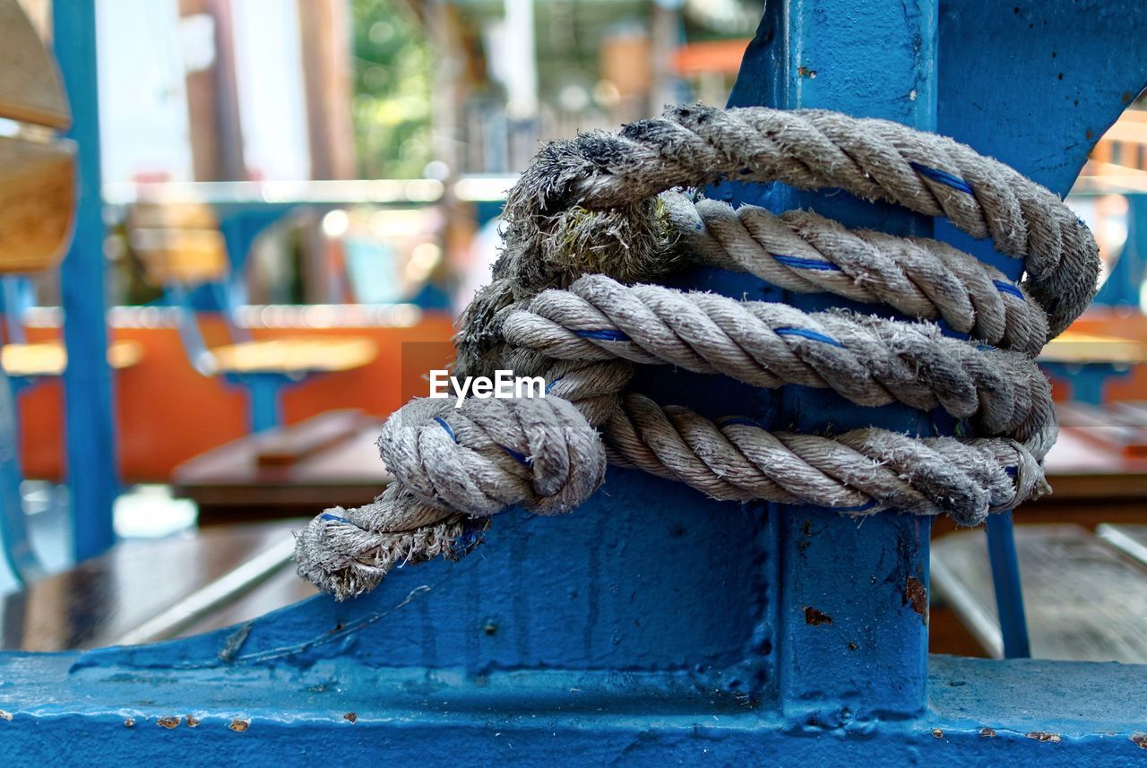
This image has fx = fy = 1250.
Prompt: What is the distance between the camera and the rope knot seen at (494, 454)? Answer in a sentence.
Response: The rope knot seen at (494, 454) sits about 15.3 inches away.

Prompt: Need the closer of the blue thread in rope seen at (809, 335) and the surface at (747, 620) to the camera. Answer in a sentence.
Response: It looks like the blue thread in rope seen at (809, 335) is nearer.

Prompt: the depth at the rope seen at (629, 323)? Tell me briefly.
Response: Somewhere near 15.6 inches.

